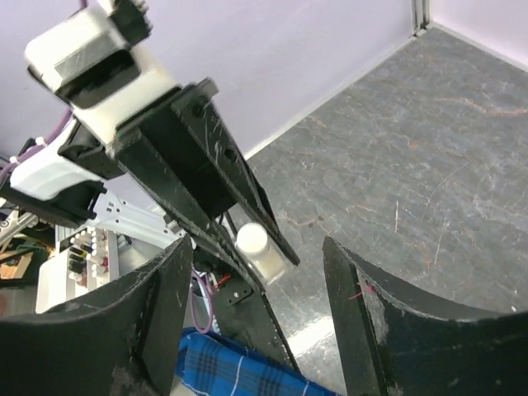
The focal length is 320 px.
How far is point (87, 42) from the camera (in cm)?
15.1
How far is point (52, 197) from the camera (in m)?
0.46
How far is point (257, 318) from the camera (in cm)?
66.4
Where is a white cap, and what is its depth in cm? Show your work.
Pixel: (252, 237)
Edge pixels: (241, 228), (263, 251)
Apparent size = √((263 - 241)² + (251 - 228)²) = 32 px
True size ≈ 1.7 cm
Depth = focal length × true size / apparent size = 320 × 1.7 / 32 = 17.0 cm
